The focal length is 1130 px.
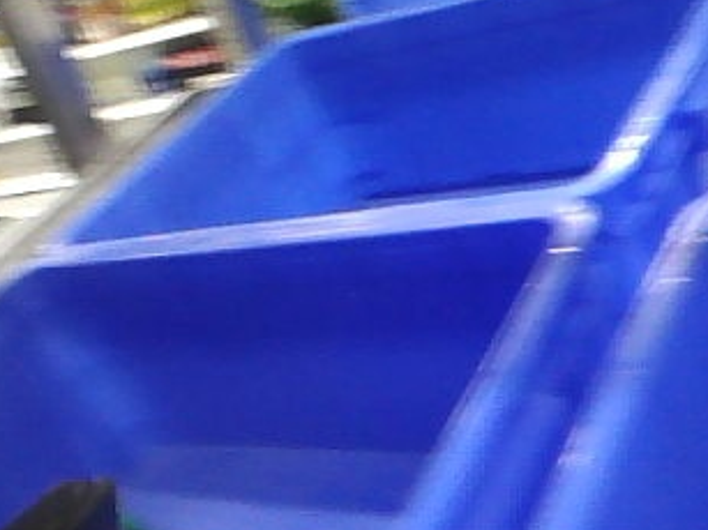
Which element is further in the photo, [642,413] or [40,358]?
[40,358]

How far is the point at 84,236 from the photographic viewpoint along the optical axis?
2.588 ft

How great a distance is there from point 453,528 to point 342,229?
242mm

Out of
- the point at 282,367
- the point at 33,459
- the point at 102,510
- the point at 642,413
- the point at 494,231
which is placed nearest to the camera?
the point at 102,510

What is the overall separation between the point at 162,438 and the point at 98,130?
73.5cm

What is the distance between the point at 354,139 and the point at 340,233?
0.409 meters

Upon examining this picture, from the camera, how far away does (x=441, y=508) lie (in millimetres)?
383

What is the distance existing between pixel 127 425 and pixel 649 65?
1.461 feet

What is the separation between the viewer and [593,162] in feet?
2.871

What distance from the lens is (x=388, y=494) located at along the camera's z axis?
658mm

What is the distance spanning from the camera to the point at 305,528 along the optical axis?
2.188ft

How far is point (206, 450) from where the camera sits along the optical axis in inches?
30.58

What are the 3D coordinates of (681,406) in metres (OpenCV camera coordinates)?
(0.120, 0.052, 0.411)

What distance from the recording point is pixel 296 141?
96.8 centimetres

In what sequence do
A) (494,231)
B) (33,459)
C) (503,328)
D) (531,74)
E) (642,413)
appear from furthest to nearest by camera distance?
(531,74) → (33,459) → (503,328) → (494,231) → (642,413)

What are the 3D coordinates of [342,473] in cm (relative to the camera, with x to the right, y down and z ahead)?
(-0.7, 12.6, 69.1)

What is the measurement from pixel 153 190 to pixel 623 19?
361 mm

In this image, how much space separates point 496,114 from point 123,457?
38.4 cm

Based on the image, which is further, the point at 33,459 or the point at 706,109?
the point at 33,459

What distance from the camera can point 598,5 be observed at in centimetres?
79.4

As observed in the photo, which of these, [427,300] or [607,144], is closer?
[427,300]

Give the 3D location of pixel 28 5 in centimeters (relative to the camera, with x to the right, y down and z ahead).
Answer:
(-38.8, -31.1, 138.4)

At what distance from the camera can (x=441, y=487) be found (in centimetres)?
39.2
